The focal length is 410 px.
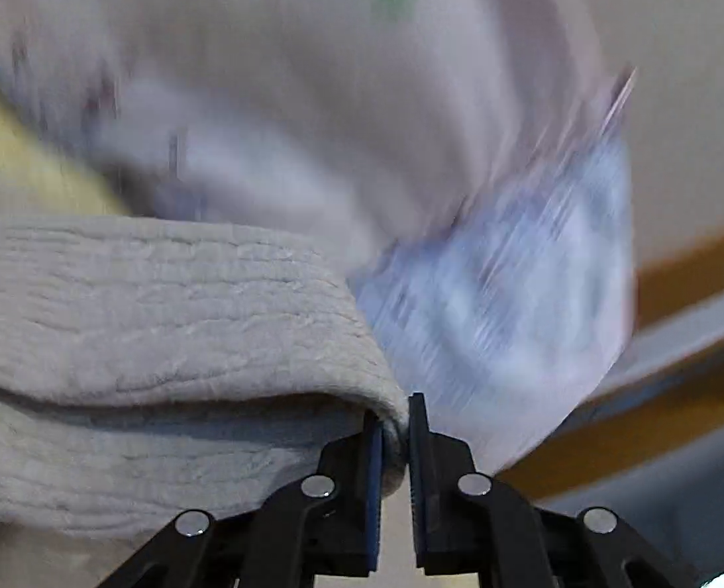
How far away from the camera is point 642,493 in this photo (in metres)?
1.562

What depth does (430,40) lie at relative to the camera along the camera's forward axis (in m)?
0.193

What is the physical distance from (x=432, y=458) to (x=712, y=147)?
55.5 centimetres

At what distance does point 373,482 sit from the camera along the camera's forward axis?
0.265 ft

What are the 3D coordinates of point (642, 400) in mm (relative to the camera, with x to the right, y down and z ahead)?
(1278, 484, 1489)

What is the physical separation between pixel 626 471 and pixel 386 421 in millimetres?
1819

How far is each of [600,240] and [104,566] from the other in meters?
0.487

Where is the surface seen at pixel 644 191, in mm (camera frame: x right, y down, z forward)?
(350, -133, 409)

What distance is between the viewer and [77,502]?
3.15 inches

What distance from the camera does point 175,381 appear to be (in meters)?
0.093

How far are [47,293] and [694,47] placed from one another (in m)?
0.542

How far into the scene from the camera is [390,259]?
34.5cm

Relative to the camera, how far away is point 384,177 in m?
0.272

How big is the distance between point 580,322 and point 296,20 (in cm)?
40.7

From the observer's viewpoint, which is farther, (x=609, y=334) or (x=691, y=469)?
(x=691, y=469)

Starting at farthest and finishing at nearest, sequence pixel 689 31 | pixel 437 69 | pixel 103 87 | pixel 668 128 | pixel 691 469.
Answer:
pixel 691 469 → pixel 668 128 → pixel 689 31 → pixel 437 69 → pixel 103 87

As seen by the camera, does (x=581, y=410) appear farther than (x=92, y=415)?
Yes

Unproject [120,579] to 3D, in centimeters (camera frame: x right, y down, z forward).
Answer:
(-4.4, 4.9, 4.8)

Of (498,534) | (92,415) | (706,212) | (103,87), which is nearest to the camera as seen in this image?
(498,534)

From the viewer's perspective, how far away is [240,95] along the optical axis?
199mm

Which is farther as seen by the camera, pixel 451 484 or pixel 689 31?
pixel 689 31

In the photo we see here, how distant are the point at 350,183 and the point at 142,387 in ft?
0.687

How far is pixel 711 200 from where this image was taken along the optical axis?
0.411 m
